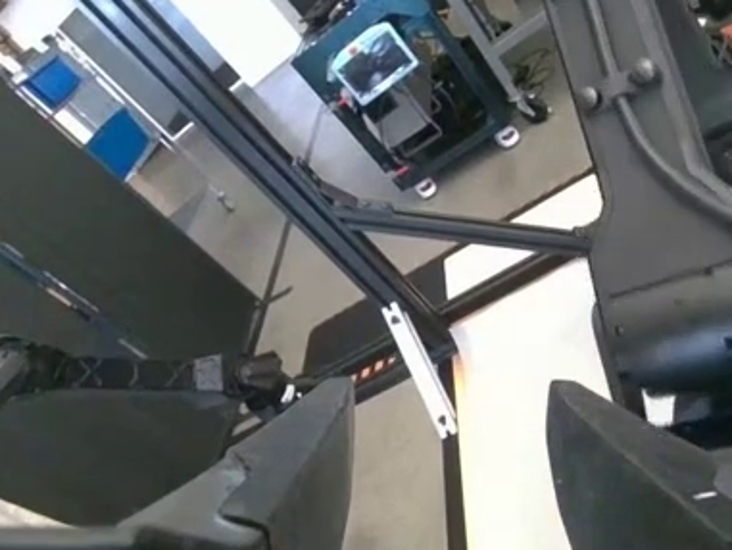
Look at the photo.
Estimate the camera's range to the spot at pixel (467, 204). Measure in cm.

253.8 centimeters

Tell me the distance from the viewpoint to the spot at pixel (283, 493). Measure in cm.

6.5 centimeters

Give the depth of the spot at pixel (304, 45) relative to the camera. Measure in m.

2.624 meters

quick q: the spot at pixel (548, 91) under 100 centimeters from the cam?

no

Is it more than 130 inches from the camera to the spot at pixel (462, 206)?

no

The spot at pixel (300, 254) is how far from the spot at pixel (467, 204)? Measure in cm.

114.7 centimeters

